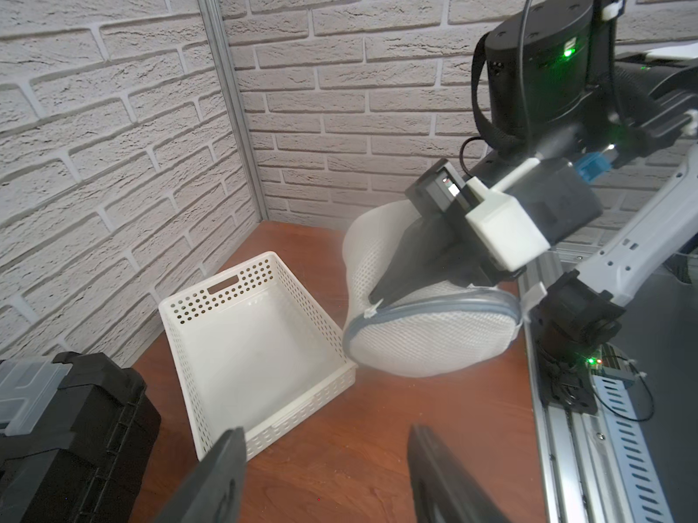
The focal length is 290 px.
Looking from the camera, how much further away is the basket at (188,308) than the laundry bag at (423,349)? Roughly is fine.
35 centimetres

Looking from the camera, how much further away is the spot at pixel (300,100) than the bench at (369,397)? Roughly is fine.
24 centimetres

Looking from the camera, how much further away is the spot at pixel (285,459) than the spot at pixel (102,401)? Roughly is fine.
7 centimetres

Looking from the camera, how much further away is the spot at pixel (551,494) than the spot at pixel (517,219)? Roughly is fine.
23 centimetres

